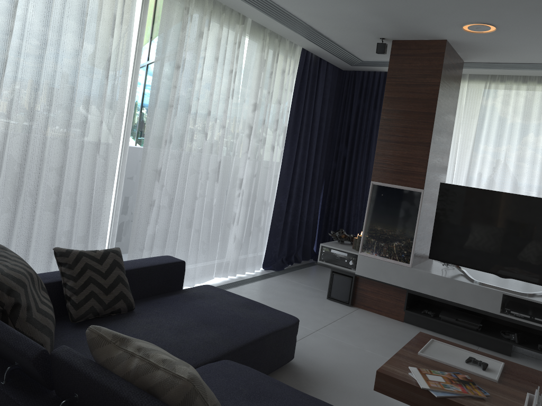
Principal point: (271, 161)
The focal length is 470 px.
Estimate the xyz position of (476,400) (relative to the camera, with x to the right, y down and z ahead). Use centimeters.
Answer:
(95, 110, 216)

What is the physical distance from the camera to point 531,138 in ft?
16.7

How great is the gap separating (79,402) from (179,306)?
54.8 inches

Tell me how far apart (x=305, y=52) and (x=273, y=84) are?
707mm

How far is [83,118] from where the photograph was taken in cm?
319

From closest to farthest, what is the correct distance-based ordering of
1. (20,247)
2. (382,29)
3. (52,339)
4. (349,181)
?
1. (52,339)
2. (20,247)
3. (382,29)
4. (349,181)

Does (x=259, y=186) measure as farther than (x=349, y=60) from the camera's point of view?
No

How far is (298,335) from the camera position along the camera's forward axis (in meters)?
3.52

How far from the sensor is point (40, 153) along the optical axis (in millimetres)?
2962

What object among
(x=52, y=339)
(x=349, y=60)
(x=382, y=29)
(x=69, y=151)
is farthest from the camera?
(x=349, y=60)

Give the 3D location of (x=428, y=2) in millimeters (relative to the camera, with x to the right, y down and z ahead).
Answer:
(1123, -1127, 3323)

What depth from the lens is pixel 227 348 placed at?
2.41 metres

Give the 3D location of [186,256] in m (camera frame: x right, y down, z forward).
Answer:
(-0.75, 0.84, 4.14)

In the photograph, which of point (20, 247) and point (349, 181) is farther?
point (349, 181)

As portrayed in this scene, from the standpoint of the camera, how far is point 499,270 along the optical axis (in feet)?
12.9

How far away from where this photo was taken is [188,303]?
9.60 feet

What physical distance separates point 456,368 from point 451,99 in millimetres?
2799

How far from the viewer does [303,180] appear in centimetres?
566

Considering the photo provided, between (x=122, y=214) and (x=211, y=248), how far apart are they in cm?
103

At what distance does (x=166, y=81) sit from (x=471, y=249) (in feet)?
9.67

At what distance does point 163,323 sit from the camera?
2509mm

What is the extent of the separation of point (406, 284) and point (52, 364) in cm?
328

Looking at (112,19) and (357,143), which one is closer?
(112,19)
